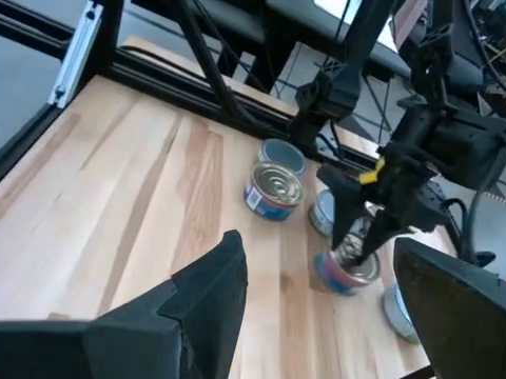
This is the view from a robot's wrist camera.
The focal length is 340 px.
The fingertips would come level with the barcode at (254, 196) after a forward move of 354 millimeters.
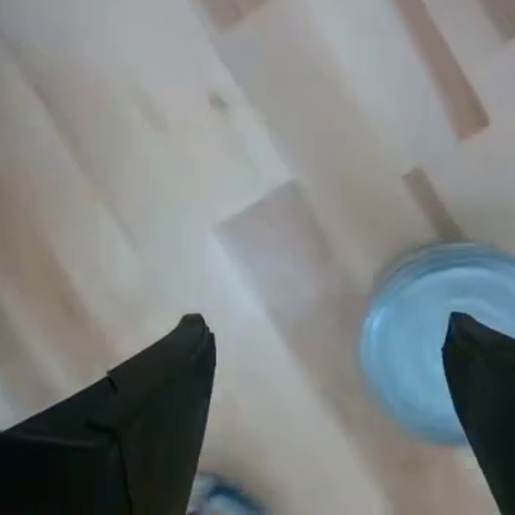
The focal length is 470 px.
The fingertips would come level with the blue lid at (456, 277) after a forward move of 69 millimeters.
